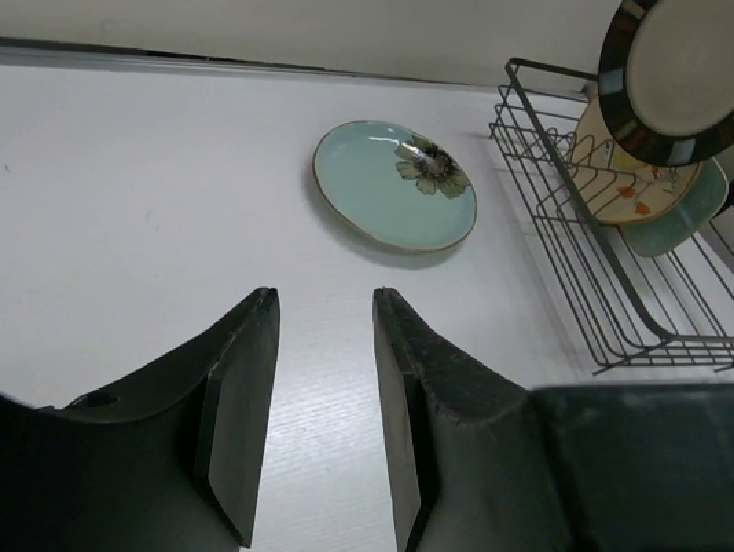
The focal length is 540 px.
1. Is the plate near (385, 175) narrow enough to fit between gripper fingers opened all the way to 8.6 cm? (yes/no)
No
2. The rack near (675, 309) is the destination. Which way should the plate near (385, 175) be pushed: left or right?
Right
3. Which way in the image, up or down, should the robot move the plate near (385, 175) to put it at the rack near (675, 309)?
Down
